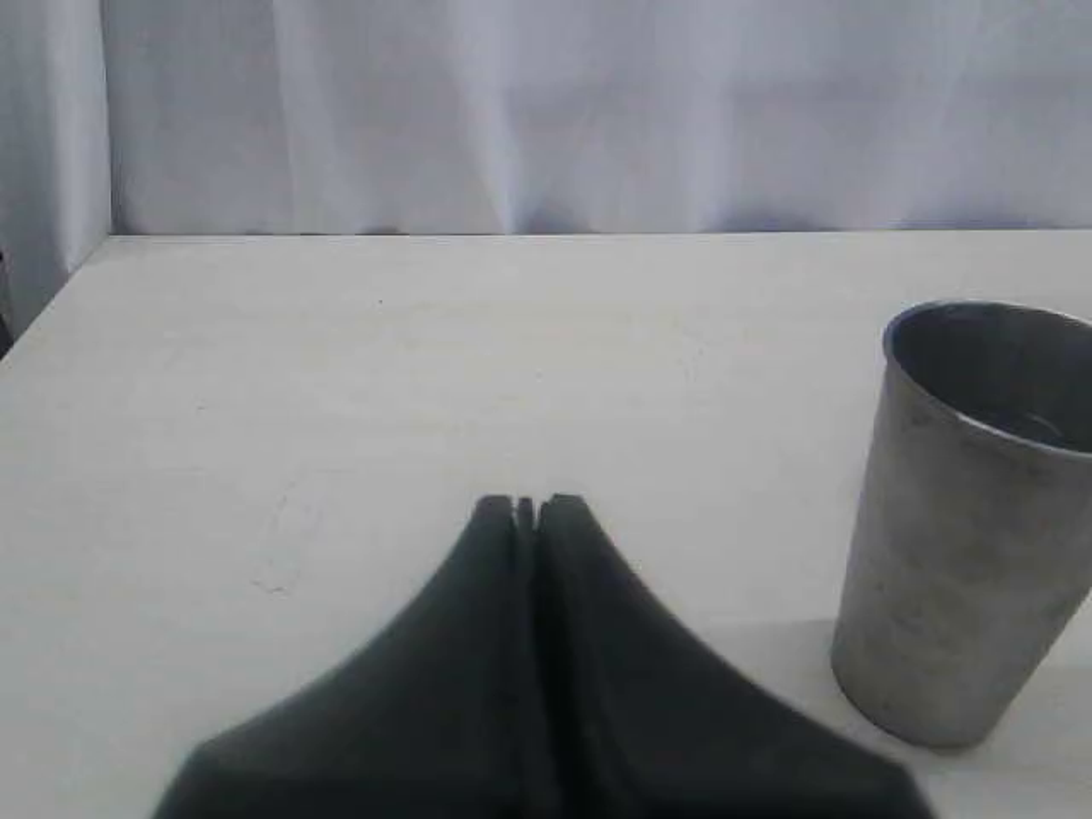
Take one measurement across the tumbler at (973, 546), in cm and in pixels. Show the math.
Actual span ≈ 15.7 cm
Edge pixels: (939, 746), (1014, 306)
Span in the image = sqrt((1014 - 939)^2 + (746 - 306)^2) = 446 px
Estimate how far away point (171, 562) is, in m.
0.372
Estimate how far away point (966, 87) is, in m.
0.660
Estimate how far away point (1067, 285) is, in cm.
61.2
